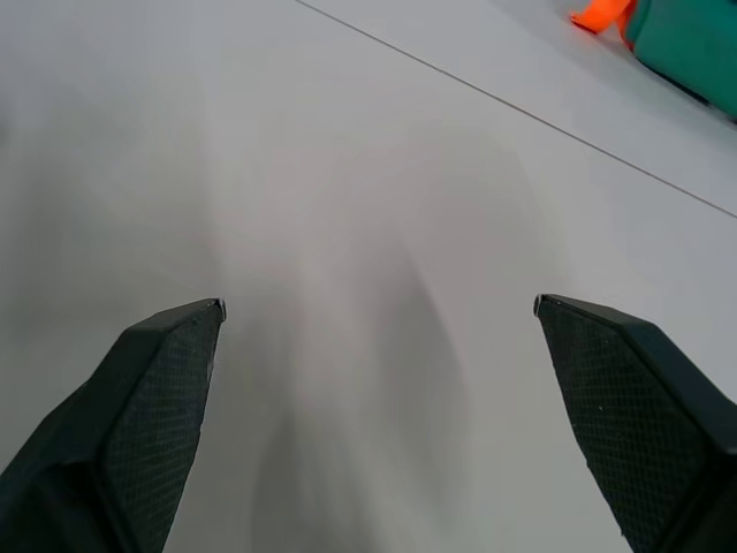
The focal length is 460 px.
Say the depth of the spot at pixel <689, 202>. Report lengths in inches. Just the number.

10.4

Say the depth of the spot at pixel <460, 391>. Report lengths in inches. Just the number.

5.3

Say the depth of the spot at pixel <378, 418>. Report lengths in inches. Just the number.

4.9

